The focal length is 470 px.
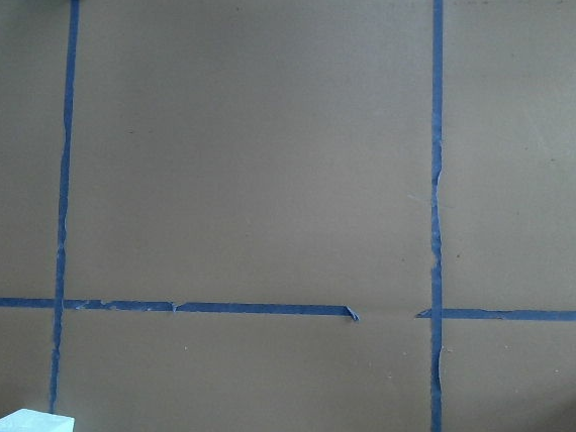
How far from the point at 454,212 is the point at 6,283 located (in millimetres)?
479

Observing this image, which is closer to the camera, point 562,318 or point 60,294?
point 562,318

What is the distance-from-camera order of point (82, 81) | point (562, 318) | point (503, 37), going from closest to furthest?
1. point (562, 318)
2. point (503, 37)
3. point (82, 81)

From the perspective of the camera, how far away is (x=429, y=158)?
480 millimetres

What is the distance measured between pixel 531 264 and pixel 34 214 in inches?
20.49

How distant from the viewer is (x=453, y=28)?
49.1cm

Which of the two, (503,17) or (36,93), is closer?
(503,17)

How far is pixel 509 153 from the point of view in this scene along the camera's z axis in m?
0.47

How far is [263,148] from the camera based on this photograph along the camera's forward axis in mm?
495

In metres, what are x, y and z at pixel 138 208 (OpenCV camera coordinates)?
(-0.159, -0.008, 0.499)

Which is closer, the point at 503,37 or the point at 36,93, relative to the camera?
the point at 503,37

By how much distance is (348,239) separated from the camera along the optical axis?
18.83 inches

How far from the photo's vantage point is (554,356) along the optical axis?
0.45 metres

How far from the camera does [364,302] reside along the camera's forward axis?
1.545 feet

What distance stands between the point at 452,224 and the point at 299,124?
0.615ft

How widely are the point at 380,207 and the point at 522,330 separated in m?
0.18

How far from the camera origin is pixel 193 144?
50.1 centimetres

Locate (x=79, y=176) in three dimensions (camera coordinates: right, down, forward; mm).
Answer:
(-227, -43, 508)

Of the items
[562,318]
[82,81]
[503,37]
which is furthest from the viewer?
[82,81]

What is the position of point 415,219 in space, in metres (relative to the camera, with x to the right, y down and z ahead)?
(0.130, 0.004, 0.475)

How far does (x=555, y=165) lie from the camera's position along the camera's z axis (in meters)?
0.47

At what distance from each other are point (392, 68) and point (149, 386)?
1.368 ft

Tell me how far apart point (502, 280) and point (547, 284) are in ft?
0.14
